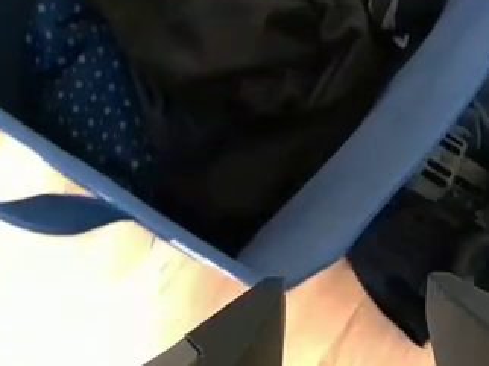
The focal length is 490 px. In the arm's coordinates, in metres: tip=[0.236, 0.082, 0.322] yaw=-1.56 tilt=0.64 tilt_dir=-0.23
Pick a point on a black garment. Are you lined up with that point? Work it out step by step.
Black garment: at (406, 246)
Going straight down, the gripper lands at: (252, 331)
Gap right in the picture ≈ 0.121 m
Gap up in the picture ≈ 0.068 m
Picture right, in the arm's axes = (cos(yaw), sin(yaw)) = (cos(-1.56), sin(-1.56)) = (0.011, -1.000)
Picture up, in the arm's axes = (-sin(yaw), cos(yaw)) = (1.000, 0.011)
Move = gap right * picture right + gap up * picture up = 0.121 * (0.011, -1.000) + 0.068 * (1.000, 0.011) = (0.069, -0.120) m
Target = tip + move = (0.236, 0.082) + (0.069, -0.120) = (0.305, -0.038) m
Length of the move = sqrt(0.069^2 + (-0.120)^2) = 0.138 m
Lined up (within 0.02 m)? 0.138 >= 0.02, so no
